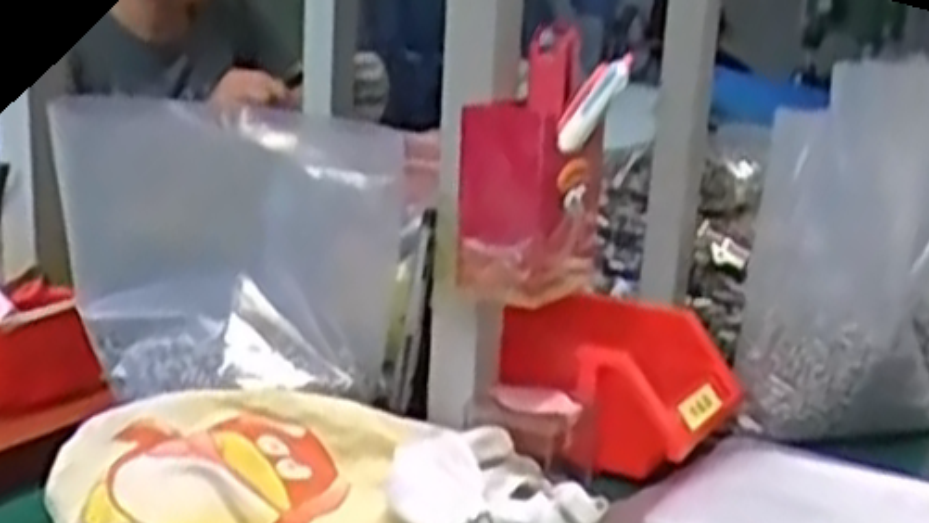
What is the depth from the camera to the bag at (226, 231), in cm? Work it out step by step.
Opposite edges: (68, 249), (401, 249)
True size across the view ~ 18.0 cm
Size in pixels = 401 - 68 = 333 px
Focal length ~ 1290 px
Depth = focal length * true size / size in pixels = 1290 * 18.0 / 333 = 69.7 cm
